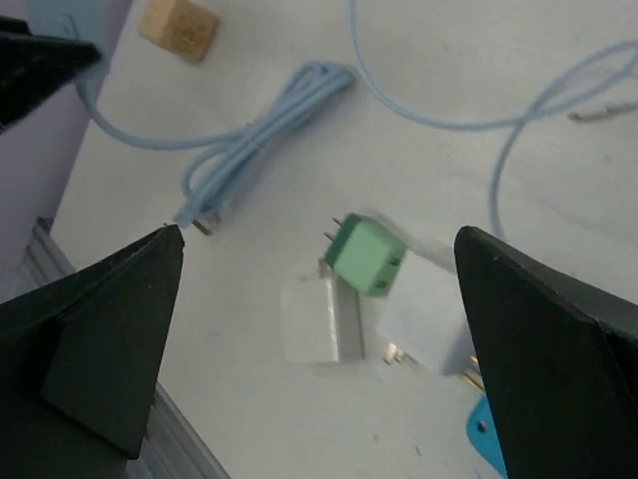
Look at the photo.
> Using only one horizontal arrow key, which one, right or left, walks a crosshair from the plug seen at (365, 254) onto the small tan block seen at (176, 25)?
left
> Which side edge of the image is the plug not nearer to than the small tan block seen at (176, 25), left or right?
left
